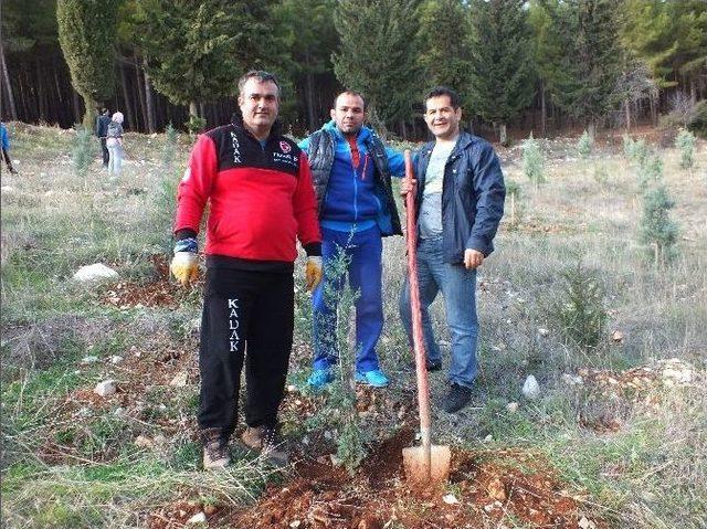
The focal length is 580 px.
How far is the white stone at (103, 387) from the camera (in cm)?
319.9
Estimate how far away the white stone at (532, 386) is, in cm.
355.1
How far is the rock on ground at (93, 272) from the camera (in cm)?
504.7
